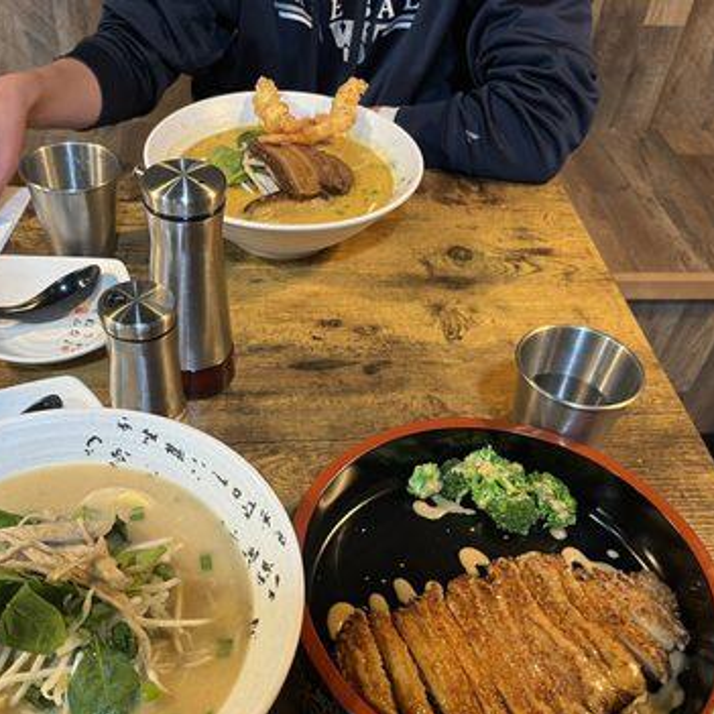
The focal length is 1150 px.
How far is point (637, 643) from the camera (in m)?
0.568
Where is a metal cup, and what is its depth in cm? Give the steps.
Pixel: (574, 381)
Edge pixels: (519, 377), (641, 387)
Apparent span = √((641 - 519)² + (387 - 377)²) = 122 px
Real span ≈ 7.6 cm
Depth = focal length × real span / apparent span = 1150 × 7.6 / 122 = 71.6 cm
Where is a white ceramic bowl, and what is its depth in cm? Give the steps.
Pixel: (300, 104)
Edge pixels: (147, 139), (411, 192)
Apparent span = √((411 - 147)² + (192 - 139)²) = 269 px
Real span ≈ 20.7 cm
Depth = focal length × real span / apparent span = 1150 × 20.7 / 269 = 88.5 cm
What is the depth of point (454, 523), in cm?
63.3
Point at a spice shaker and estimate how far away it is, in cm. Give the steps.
Pixel: (192, 265)
Edge pixels: (175, 159), (210, 395)
Apparent span = √((210 - 175)² + (395 - 159)²) = 239 px
Real span ≈ 13.5 cm
Depth = focal length × real span / apparent span = 1150 × 13.5 / 239 = 65.0 cm
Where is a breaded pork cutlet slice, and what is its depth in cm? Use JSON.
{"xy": [546, 666], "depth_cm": 56.1}
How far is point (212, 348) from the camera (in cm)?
68.6
